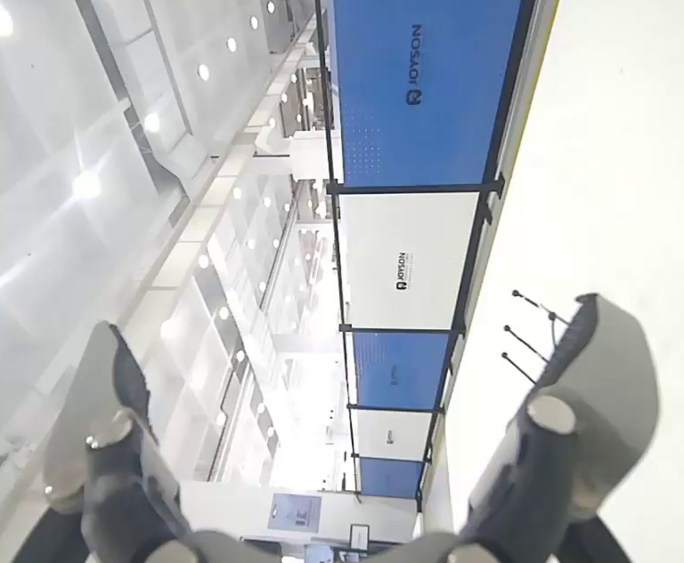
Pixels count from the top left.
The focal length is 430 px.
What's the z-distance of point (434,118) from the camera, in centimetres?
234.9 cm
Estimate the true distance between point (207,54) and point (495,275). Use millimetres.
5511 mm
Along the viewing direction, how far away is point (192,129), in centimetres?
498.5 cm
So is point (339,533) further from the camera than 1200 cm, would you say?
No
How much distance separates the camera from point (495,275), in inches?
20.9 in
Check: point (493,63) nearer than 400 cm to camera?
Yes
